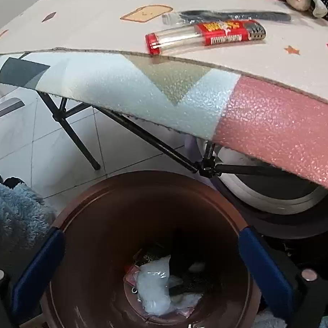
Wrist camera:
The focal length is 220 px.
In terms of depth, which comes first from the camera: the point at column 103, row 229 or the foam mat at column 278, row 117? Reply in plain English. In this photo, of the point at column 103, row 229 and the foam mat at column 278, row 117, the one closer to the camera is the foam mat at column 278, row 117.
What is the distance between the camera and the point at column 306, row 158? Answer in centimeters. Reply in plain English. The z-distance from the camera to the point at column 306, row 158 is 9.1 centimeters.
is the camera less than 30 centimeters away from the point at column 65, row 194 No
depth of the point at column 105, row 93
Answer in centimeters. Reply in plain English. Looking through the camera, the point at column 105, row 93 is about 13.6 centimeters away.
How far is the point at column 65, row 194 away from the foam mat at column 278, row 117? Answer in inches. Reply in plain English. Going straight from the point at column 65, row 194 to the foam mat at column 278, row 117 covers 28.0 inches.
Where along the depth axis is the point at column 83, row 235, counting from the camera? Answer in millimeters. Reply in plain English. From the viewpoint of this photo, the point at column 83, row 235 is 297 millimeters away.
